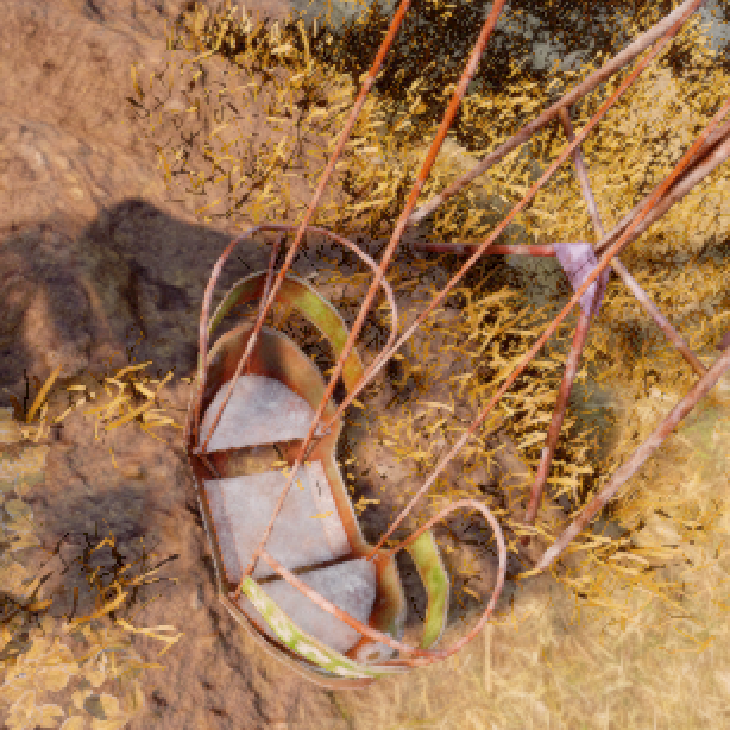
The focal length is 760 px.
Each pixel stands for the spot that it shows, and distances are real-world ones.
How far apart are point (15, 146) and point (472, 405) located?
12.3 feet

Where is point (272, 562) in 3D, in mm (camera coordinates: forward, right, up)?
(3437, -372, -822)

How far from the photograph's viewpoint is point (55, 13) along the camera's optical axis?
6.59 metres

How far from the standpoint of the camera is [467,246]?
578 cm

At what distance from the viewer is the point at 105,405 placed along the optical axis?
4.96 m

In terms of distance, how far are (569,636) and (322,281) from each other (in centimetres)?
314

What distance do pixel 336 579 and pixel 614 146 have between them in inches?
263

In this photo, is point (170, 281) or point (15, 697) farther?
point (170, 281)

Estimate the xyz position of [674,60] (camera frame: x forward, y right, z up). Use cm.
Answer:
(1031, 455, 447)

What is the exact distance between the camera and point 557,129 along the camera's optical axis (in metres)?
8.81

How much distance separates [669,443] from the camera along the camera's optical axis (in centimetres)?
662

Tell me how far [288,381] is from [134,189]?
2.02 m

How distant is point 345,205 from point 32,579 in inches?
136

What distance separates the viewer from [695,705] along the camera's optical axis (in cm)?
547

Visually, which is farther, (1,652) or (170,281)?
(170,281)

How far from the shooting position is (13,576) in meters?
4.33

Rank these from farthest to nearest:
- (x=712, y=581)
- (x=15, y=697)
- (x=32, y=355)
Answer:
(x=712, y=581) → (x=32, y=355) → (x=15, y=697)

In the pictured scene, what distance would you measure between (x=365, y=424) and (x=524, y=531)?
1340mm

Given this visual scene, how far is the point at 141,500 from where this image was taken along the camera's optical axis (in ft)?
16.2

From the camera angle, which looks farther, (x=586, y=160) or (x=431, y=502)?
(x=586, y=160)

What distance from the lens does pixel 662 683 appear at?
214 inches

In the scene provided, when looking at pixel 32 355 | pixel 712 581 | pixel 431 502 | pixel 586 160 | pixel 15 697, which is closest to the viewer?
pixel 15 697

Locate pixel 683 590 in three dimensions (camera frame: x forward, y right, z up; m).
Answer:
(5.71, 2.42, -1.68)
